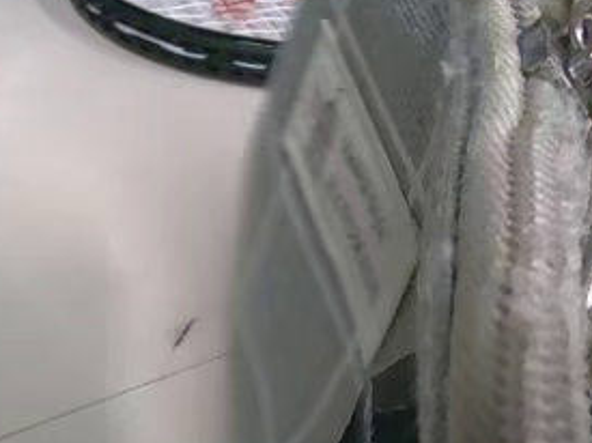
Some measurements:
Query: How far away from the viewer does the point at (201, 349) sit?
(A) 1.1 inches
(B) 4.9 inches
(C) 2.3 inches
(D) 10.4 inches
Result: D
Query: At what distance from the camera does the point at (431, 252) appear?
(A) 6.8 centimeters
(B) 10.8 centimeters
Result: A
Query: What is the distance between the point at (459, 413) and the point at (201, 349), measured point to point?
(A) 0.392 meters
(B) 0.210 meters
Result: B
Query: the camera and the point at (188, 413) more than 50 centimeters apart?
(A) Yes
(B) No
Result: B
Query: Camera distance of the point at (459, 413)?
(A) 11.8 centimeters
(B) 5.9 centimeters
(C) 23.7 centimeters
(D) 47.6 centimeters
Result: B
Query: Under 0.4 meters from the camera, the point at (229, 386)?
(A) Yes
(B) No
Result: A
